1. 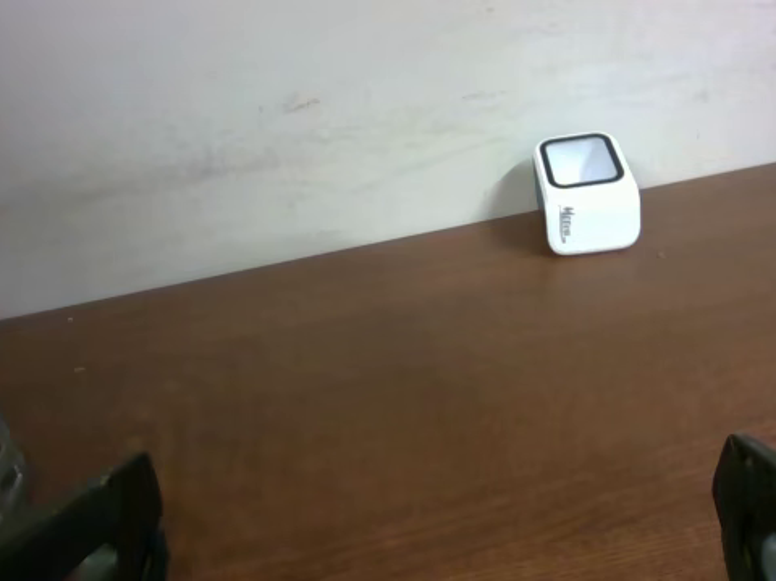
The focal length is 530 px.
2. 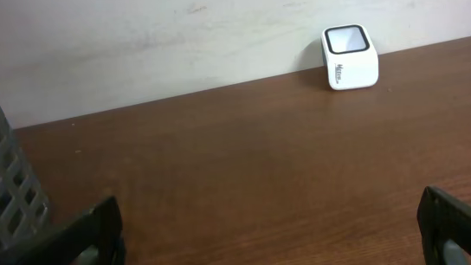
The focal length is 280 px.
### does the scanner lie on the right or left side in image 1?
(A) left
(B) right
(B) right

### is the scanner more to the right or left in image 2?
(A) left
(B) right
(B) right

